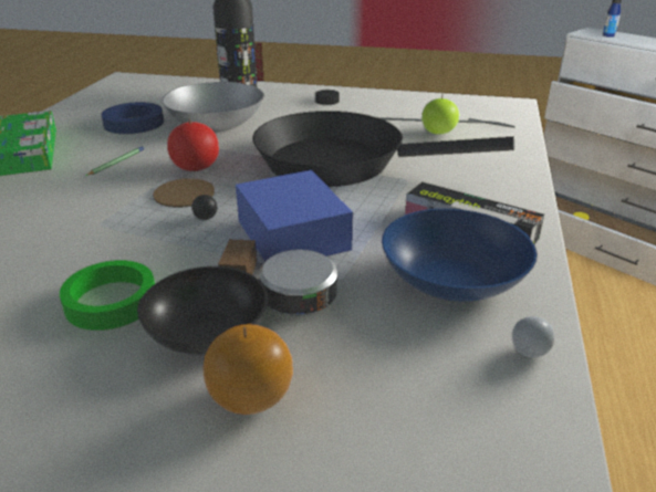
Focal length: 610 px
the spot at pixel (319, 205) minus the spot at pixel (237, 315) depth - 10.3 cm
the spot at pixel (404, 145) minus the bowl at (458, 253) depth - 19.4 cm
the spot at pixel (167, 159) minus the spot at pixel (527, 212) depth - 23.7 cm
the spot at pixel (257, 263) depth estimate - 73.3 cm
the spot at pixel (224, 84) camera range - 119.4 cm
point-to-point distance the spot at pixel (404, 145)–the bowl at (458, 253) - 25.8 cm
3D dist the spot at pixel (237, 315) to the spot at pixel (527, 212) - 38.5 cm
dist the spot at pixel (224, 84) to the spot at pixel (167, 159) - 26.7 cm
